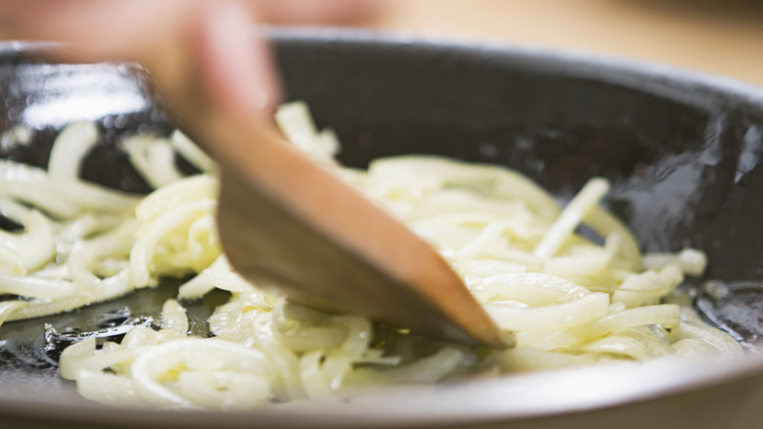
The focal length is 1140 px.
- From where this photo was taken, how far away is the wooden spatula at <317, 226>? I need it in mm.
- roughly 313 mm
